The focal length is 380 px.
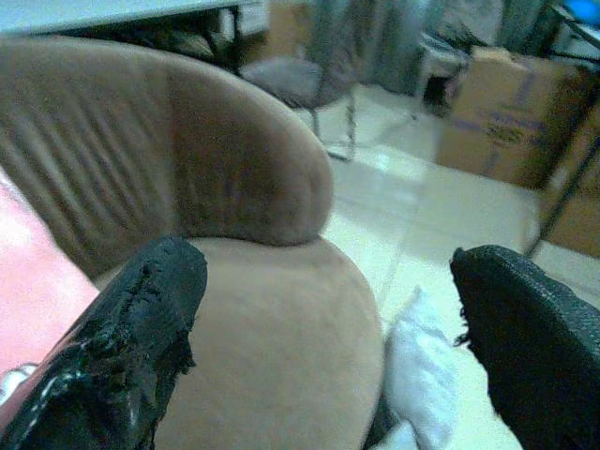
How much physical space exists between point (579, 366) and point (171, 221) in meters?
0.732

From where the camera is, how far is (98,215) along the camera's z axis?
64.9 cm

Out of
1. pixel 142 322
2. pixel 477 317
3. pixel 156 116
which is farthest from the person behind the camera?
pixel 156 116

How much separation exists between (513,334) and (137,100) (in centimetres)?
71.1

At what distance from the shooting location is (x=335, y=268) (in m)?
0.726

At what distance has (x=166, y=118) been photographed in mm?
692

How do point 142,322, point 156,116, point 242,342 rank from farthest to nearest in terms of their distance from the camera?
point 156,116 > point 242,342 > point 142,322

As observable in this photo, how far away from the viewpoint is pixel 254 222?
748 millimetres

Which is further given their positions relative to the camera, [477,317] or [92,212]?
[92,212]

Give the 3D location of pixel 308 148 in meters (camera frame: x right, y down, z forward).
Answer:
(0.020, -0.136, 0.705)

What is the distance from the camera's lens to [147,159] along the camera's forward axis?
26.97 inches

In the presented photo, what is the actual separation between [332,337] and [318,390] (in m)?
0.091

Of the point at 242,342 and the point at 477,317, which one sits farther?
the point at 242,342

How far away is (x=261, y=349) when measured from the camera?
54.4 cm

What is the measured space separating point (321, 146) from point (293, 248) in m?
0.207

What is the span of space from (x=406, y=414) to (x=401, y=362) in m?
0.082

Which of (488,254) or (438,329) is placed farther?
(438,329)

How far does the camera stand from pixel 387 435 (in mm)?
540

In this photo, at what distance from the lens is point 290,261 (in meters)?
0.728

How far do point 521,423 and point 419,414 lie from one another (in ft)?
1.732

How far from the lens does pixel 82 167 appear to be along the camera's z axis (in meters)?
0.624

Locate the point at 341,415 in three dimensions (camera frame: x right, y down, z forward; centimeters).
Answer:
(5.7, 25.0, 49.6)

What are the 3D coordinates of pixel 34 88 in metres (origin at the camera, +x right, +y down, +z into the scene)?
(-0.399, -0.203, 0.582)
